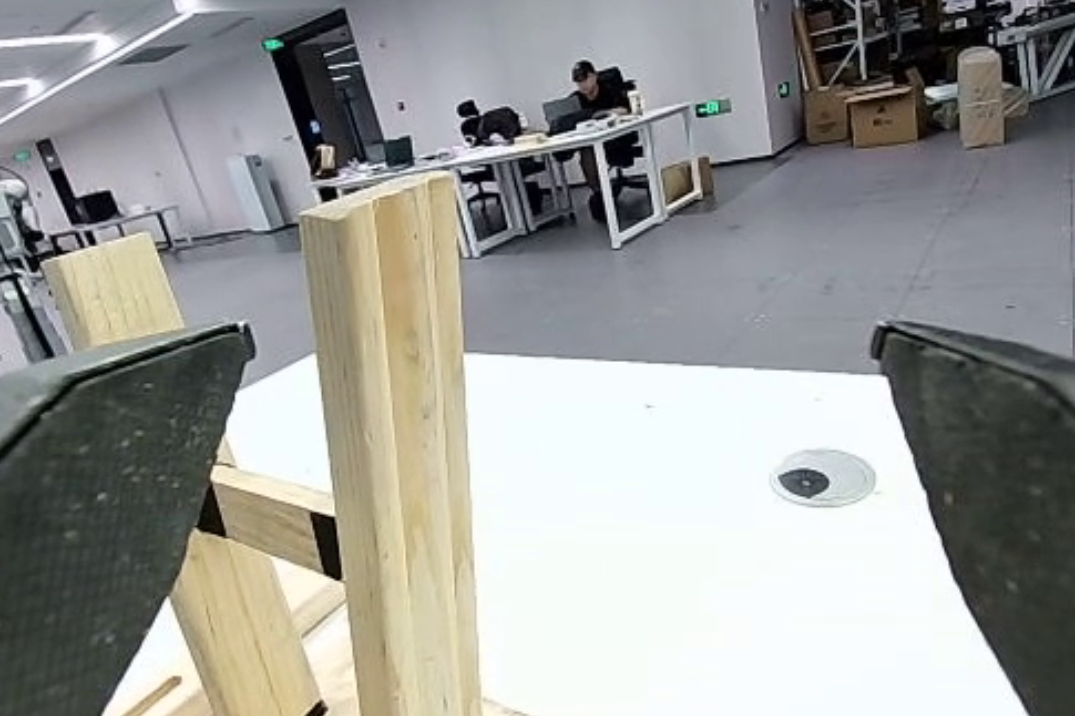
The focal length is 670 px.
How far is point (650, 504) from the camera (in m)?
0.41
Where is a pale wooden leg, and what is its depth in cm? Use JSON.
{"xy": [382, 253], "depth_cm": 15.5}
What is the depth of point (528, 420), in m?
0.56
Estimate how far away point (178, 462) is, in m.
0.09
